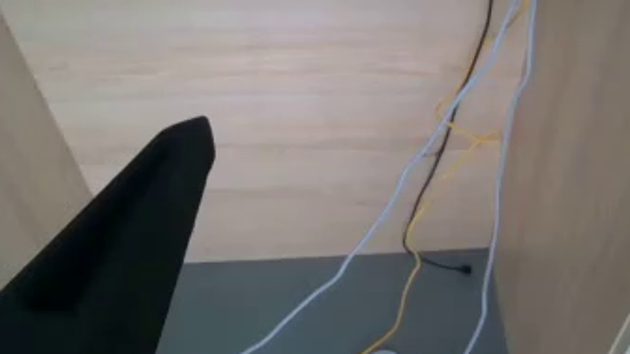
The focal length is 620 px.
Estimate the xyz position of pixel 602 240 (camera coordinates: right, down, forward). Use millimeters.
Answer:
(277, 63, 571)

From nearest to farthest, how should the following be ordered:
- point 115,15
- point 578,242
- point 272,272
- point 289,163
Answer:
point 578,242 → point 115,15 → point 289,163 → point 272,272

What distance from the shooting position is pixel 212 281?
3.816 feet

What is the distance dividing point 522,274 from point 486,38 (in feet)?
1.13

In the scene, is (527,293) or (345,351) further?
(345,351)

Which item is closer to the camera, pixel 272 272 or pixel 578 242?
pixel 578 242

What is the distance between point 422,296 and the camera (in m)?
1.07

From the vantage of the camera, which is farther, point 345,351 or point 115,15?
point 345,351

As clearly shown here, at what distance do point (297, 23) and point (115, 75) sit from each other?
0.27 meters

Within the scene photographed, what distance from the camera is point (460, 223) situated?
1.08 meters

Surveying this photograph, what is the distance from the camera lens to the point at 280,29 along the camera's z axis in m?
0.82

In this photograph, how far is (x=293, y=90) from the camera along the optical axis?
896 mm

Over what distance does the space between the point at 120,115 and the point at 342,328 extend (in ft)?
1.60

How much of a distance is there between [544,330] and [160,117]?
2.022ft

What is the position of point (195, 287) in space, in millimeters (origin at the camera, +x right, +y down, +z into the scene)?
(-204, 197, 1163)

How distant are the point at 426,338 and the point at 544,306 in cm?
29.5

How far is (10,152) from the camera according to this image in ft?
2.77

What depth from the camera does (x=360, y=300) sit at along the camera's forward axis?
1.09 metres

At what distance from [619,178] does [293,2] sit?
45.6 centimetres

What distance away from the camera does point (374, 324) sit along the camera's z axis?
1062 millimetres

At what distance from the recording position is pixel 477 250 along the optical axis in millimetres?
1118

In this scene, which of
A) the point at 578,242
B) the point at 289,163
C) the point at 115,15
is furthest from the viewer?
the point at 289,163

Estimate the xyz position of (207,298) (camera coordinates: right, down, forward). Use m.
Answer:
(-0.181, 0.214, 1.143)
